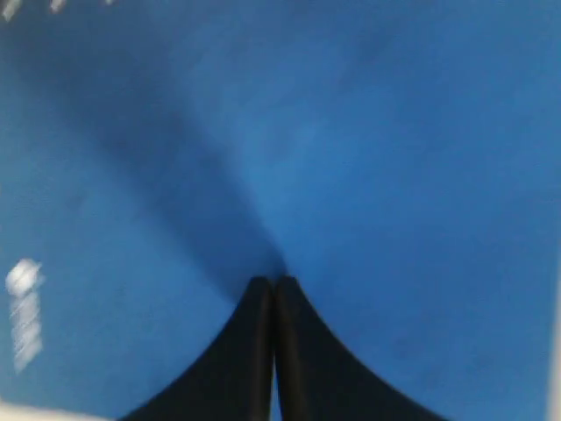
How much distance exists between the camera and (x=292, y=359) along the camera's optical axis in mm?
79

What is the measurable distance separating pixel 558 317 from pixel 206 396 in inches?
3.65

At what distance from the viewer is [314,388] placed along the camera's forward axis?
0.224 feet

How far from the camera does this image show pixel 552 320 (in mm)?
110

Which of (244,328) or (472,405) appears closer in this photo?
(244,328)

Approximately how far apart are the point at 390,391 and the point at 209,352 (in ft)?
0.109

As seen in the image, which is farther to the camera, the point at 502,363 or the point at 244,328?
the point at 502,363

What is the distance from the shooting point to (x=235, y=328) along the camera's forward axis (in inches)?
3.52

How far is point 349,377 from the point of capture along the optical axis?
0.071m

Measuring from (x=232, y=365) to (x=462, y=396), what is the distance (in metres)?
0.075

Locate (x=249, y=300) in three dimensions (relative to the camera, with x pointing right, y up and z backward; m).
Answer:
(-0.007, -0.026, -0.102)

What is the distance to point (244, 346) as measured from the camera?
0.082 metres

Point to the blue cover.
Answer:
[394, 132]

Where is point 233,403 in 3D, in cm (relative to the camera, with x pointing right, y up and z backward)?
(-0.7, -3.1, -6.4)

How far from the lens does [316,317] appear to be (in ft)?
0.307

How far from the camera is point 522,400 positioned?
11.4 cm

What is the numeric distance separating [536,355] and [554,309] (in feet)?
0.043
